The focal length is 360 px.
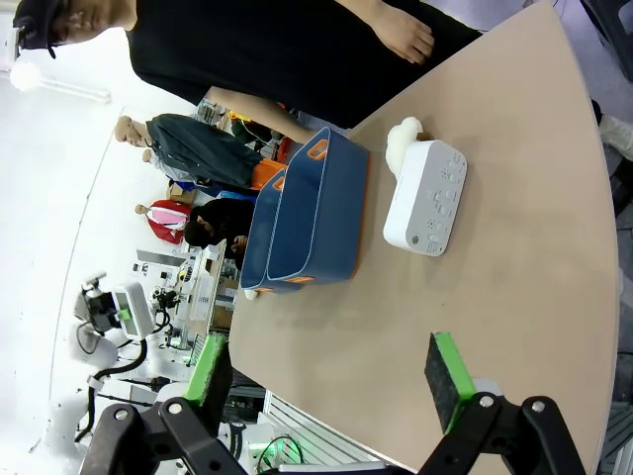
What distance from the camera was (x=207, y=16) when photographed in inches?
22.92

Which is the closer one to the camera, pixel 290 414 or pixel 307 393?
pixel 307 393

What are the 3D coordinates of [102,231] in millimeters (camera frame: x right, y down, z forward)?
(-2585, -162, 3770)

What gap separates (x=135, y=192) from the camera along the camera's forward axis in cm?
406.4

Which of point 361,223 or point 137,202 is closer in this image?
point 361,223

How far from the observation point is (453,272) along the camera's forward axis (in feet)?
1.328

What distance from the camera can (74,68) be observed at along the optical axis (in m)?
3.272

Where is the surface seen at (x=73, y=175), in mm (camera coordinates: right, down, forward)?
(-2977, -842, 3610)

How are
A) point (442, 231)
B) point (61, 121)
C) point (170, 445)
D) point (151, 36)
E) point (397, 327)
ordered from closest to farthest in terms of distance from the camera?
point (170, 445), point (442, 231), point (397, 327), point (151, 36), point (61, 121)

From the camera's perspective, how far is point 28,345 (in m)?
3.062

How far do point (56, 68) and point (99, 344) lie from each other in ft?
14.261

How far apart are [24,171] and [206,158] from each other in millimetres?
3199

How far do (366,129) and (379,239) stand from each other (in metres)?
0.267

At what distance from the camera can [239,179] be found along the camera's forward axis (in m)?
2.063

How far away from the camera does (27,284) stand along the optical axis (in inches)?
124.19

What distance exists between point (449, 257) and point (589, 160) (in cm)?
20.5

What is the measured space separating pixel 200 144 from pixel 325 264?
5.368 ft

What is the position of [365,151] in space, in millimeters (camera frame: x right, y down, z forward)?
(90, -172, 647)

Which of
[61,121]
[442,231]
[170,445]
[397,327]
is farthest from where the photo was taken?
[61,121]

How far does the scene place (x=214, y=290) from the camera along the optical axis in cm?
210.9

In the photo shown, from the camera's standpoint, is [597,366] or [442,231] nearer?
[597,366]

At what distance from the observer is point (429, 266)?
17.49 inches

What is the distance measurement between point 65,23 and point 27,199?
4033 millimetres
